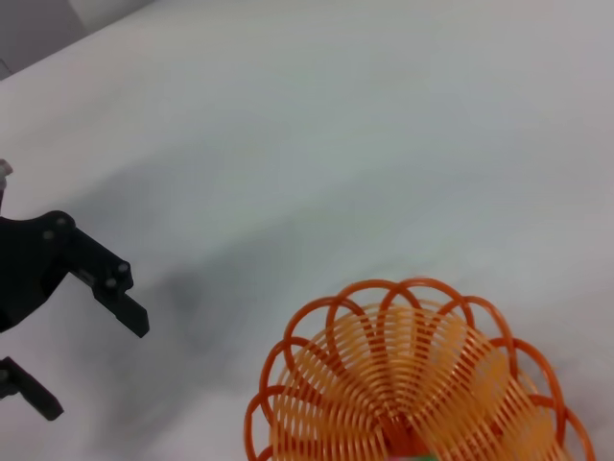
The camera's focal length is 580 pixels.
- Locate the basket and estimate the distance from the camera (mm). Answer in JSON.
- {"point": [383, 365], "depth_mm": 281}
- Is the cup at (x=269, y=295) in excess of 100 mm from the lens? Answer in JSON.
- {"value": null}
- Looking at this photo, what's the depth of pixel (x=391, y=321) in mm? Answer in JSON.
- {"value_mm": 279}
